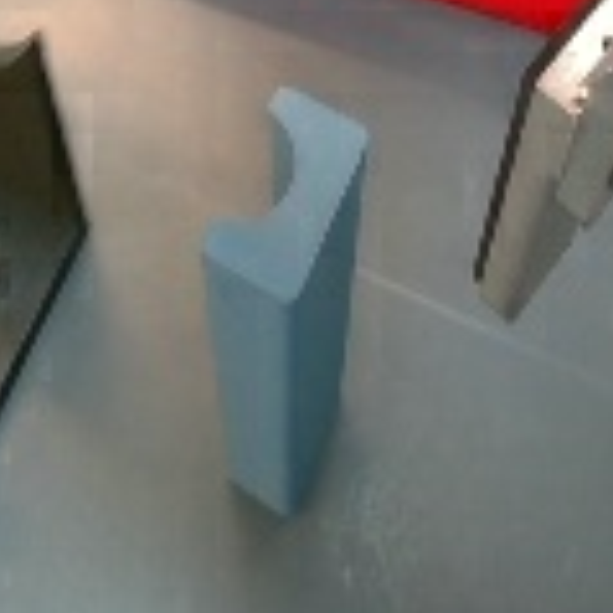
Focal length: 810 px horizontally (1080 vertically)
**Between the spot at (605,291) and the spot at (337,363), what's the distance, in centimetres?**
About 10.6 centimetres.

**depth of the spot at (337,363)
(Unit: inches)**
About 9.4 inches.

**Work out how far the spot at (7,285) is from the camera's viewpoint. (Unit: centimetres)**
About 26.9 centimetres.

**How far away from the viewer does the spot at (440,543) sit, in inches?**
About 9.8 inches.

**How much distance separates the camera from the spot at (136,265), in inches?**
About 11.1 inches.

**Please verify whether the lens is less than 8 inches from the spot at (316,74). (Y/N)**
N.

